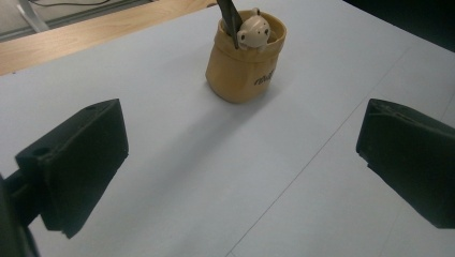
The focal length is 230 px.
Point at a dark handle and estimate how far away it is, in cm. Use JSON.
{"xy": [230, 18], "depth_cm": 20.1}
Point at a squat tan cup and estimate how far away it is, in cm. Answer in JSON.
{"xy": [244, 66], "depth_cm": 23.8}
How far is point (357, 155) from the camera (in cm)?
25.9
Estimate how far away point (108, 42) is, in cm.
31.6
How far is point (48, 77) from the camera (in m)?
0.263
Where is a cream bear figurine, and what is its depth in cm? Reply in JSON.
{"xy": [253, 33], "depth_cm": 20.3}
